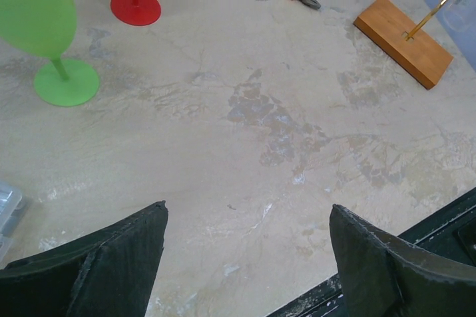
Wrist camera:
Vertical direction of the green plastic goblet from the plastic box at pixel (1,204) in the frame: up
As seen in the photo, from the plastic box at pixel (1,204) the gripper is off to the right.
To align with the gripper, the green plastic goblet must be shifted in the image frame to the right.
